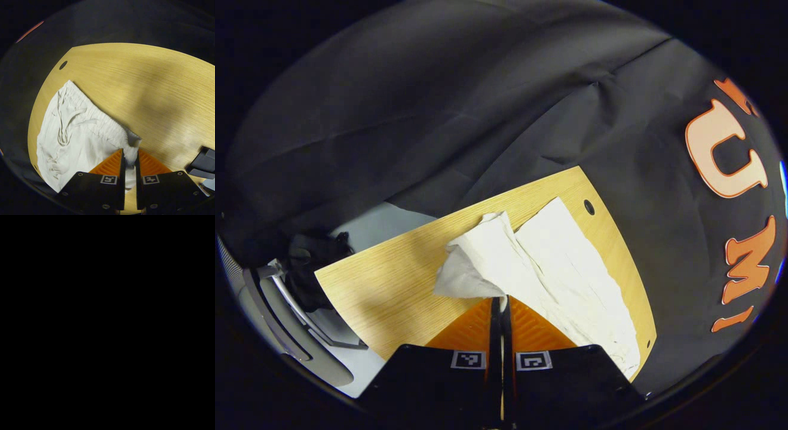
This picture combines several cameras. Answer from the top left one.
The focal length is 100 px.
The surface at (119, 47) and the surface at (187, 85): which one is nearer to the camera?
surface at (187, 85)
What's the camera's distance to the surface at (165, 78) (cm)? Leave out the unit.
14.1
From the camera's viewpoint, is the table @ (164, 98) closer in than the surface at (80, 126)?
Yes
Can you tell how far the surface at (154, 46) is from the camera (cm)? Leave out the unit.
17.5
